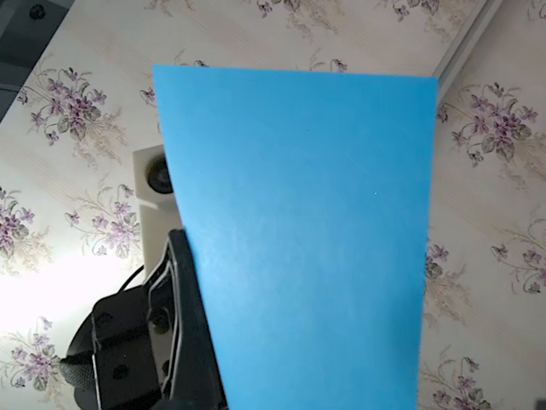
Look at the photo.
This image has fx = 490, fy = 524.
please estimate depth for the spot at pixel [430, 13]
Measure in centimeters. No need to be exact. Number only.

67

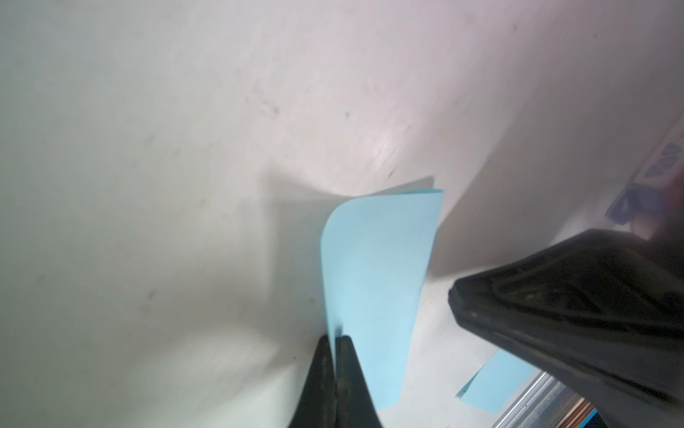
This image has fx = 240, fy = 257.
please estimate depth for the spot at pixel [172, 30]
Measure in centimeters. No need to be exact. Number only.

4

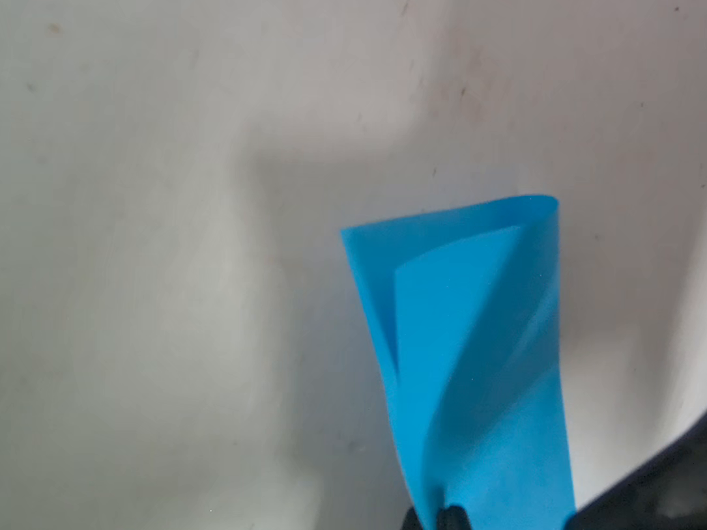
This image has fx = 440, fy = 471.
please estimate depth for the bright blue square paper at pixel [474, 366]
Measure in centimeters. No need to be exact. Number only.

10

